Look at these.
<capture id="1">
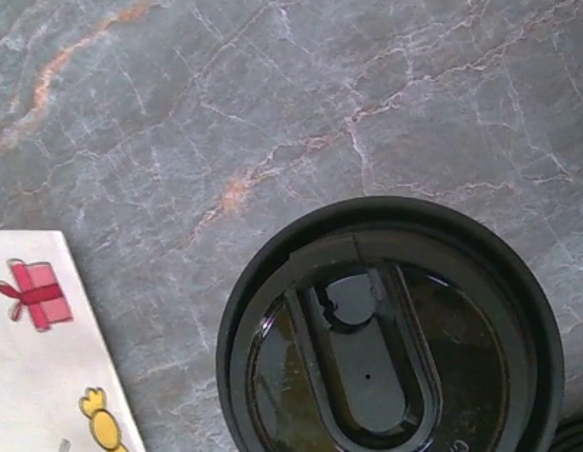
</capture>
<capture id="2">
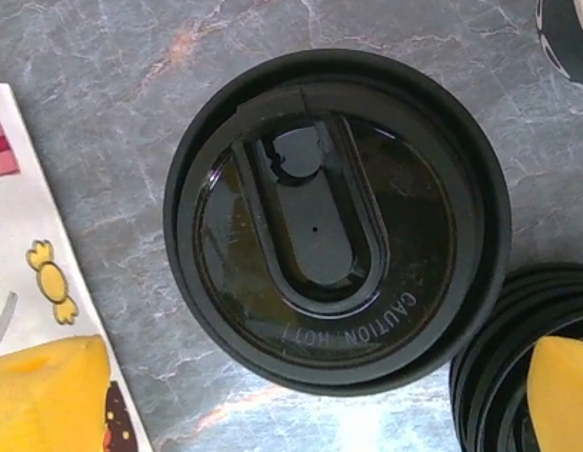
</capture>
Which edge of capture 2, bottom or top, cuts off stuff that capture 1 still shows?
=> Top
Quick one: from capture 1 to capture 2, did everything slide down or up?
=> Up
